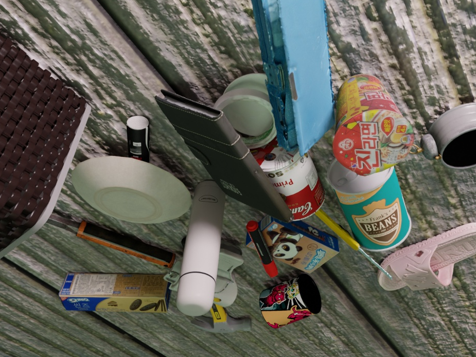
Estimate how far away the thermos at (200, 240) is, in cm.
71.1
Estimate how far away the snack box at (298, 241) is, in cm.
86.4
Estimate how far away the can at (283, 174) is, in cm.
71.0
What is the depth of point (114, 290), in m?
0.921
